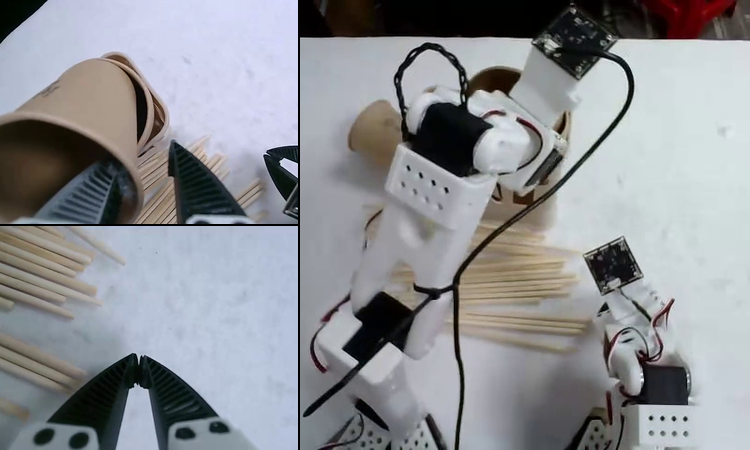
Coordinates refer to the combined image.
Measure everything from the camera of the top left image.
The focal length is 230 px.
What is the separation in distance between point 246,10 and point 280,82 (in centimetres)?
11.3

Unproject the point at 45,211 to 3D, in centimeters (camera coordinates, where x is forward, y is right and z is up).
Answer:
(8.2, -3.7, -3.5)

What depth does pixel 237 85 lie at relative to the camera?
12.27 inches

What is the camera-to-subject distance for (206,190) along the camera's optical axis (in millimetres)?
93

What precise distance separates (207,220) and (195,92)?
0.254 metres

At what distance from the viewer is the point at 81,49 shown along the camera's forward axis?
0.358 metres

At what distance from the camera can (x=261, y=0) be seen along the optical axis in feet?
1.069

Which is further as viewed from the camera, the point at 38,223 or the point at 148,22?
the point at 148,22

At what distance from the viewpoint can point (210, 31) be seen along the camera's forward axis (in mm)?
329

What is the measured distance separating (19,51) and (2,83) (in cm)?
6.0

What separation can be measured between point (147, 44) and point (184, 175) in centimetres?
27.0

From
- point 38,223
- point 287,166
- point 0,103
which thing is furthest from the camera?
point 0,103

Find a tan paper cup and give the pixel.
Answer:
(78, 120)

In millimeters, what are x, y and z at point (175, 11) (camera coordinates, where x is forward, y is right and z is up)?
(342, 39, 148)

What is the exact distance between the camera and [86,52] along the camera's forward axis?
13.99 inches

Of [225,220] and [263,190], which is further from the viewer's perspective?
[263,190]

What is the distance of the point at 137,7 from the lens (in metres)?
0.353

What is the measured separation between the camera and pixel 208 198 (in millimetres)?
89
